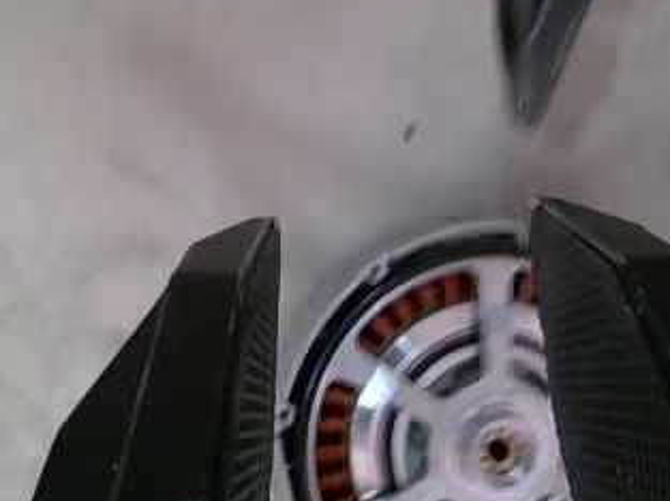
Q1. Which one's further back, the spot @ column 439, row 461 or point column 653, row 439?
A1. My answer is the spot @ column 439, row 461.

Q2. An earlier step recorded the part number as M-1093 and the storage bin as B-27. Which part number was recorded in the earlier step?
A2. M-1093.

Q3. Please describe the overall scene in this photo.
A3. A round metal device with spokes and copper-coloured windings lies on a pale surface, partly out of view at the bottom of the photo. Two dark gripper fingers with textured inner faces extend into view on either side of it. A dark pointed object is visible near the top right, and the image is somewhat blurry.

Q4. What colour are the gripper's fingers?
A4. Black.

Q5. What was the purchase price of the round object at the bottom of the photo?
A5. The photo cannot show that.

